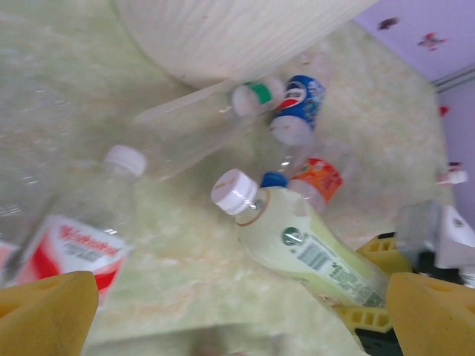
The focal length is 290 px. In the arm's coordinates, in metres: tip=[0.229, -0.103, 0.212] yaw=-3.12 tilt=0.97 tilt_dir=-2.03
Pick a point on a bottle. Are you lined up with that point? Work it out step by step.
Bottle: pixel (280, 231)
Going straight down, the gripper lands at: (113, 267)
Offset right in the image ≈ 0.080 m
Offset up in the image ≈ 0.026 m
Image right, in the arm's axes = (cos(yaw), sin(yaw)) = (cos(-3.12), sin(-3.12)) = (-1.000, -0.022)
Image up, in the arm's axes = (-sin(yaw), cos(yaw)) = (0.022, -1.000)
Move = offset right × image right + offset up × image up = 0.080 × (-1.000, -0.022) + 0.026 × (0.022, -1.000) = (-0.079, -0.028) m
Target = tip + move = (0.229, -0.103) + (-0.079, -0.028) = (0.150, -0.131) m
Length of the move = √((-0.079)² + (-0.028)²) = 0.084 m
Lined up (within 0.02 m)? 0.084 ≥ 0.02, so no
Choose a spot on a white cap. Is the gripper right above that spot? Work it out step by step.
White cap: pixel (234, 190)
Going straight down, the gripper lands at: (113, 267)
Offset right in the image ≈ 0.047 m
Offset up in the image ≈ 0.052 m
Image right, in the arm's axes = (cos(yaw), sin(yaw)) = (cos(-3.12), sin(-3.12)) = (-1.000, -0.022)
Image up, in the arm's axes = (-sin(yaw), cos(yaw)) = (0.022, -1.000)
Move = offset right × image right + offset up × image up = 0.047 × (-1.000, -0.022) + 0.052 × (0.022, -1.000) = (-0.046, -0.053) m
Target = tip + move = (0.229, -0.103) + (-0.046, -0.053) = (0.183, -0.156) m
Length of the move = √((-0.046)² + (-0.053)²) = 0.070 m
Lined up (within 0.02 m)? 0.070 ≥ 0.02, so no
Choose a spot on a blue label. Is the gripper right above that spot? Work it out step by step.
Blue label: pixel (306, 92)
Going straight down, the gripper lands at: (113, 267)
Offset right in the image ≈ 0.194 m
Offset up in the image ≈ 0.221 m
Image right, in the arm's axes = (cos(yaw), sin(yaw)) = (cos(-3.12), sin(-3.12)) = (-1.000, -0.022)
Image up, in the arm's axes = (-sin(yaw), cos(yaw)) = (0.022, -1.000)
Move = offset right × image right + offset up × image up = 0.194 × (-1.000, -0.022) + 0.221 × (0.022, -1.000) = (-0.189, -0.225) m
Target = tip + move = (0.229, -0.103) + (-0.189, -0.225) = (0.040, -0.328) m
Length of the move = √((-0.189)² + (-0.225)²) = 0.294 m
Lined up (within 0.02 m)? 0.294 ≥ 0.02, so no
